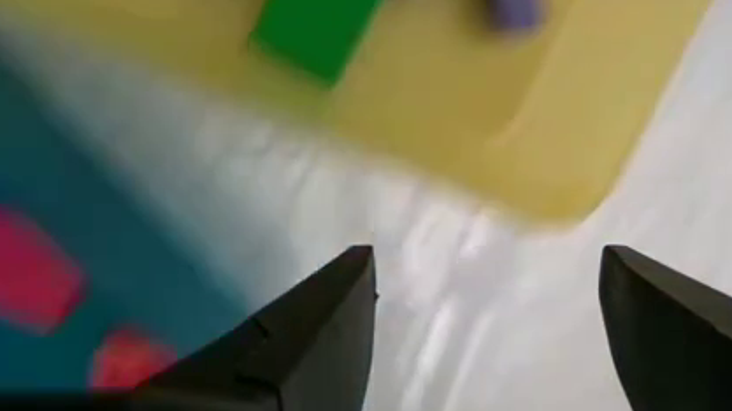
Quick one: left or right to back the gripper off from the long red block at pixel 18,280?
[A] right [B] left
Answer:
[A]
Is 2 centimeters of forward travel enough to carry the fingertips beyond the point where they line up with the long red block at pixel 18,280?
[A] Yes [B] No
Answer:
[B]
